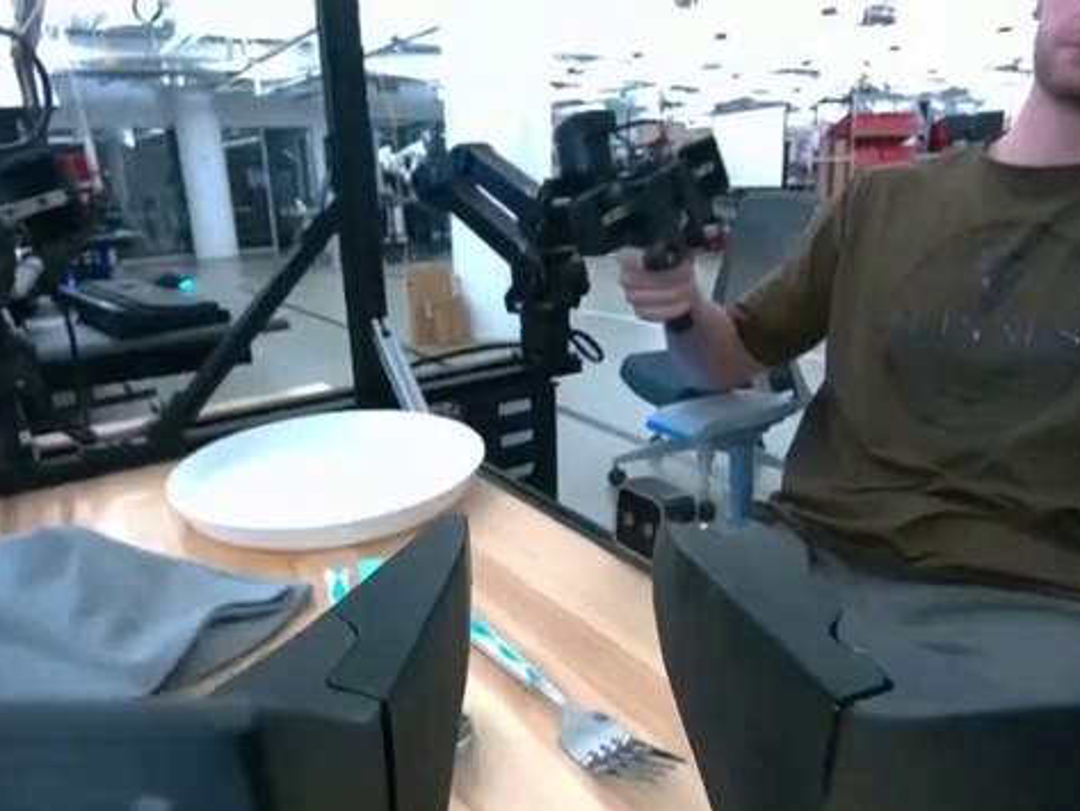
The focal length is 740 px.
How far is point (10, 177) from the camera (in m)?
0.480
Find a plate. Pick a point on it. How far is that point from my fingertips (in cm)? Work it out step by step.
Where the fingertips would meet: at (563, 547), depth ~ 11.0 cm
Plate: at (323, 480), depth ~ 63.9 cm
Forward = object depth - fingertip depth = 63.9 - 11.0 = 52.9 cm
Right of the fingertips ~ -15.9 cm
Down from the fingertips ~ 3.5 cm
Distance = sqrt(forward**2 + right**2 + down**2) = sqrt(52.9**2 + (-15.9)**2 + 3.5**2) = 55.3 cm
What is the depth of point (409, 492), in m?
0.610
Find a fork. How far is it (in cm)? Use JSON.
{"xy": [603, 745], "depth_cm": 32.8}
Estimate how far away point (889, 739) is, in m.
0.053
